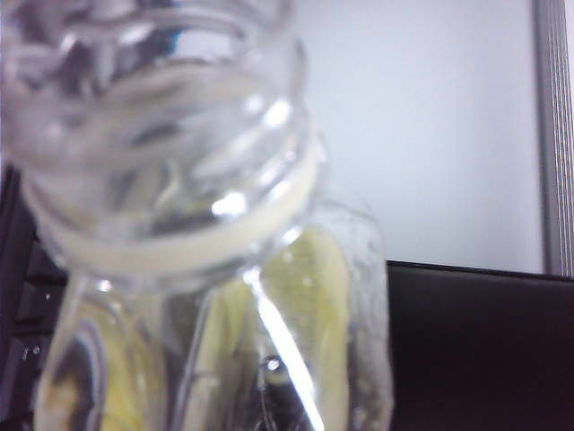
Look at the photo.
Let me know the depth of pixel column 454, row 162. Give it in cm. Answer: 36.0 centimetres.
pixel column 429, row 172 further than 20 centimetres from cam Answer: Yes.
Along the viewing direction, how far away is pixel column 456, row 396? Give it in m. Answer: 0.202 metres.
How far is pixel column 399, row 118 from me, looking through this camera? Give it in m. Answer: 0.369 metres.
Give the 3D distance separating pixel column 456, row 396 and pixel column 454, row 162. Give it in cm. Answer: 21.7 centimetres.
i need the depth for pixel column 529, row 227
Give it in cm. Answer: 35.2 centimetres.
